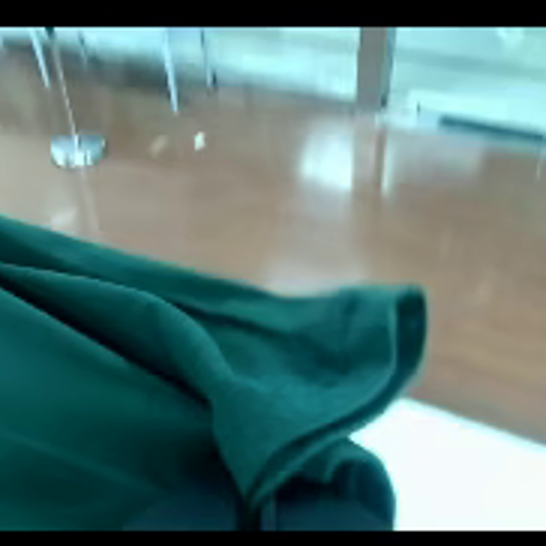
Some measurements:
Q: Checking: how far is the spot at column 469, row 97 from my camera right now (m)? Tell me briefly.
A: 1.95m or so.
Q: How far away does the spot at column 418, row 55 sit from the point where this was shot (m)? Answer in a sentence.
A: I'd estimate 1.90m.
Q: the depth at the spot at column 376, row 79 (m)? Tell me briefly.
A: Depth: 1.93m.
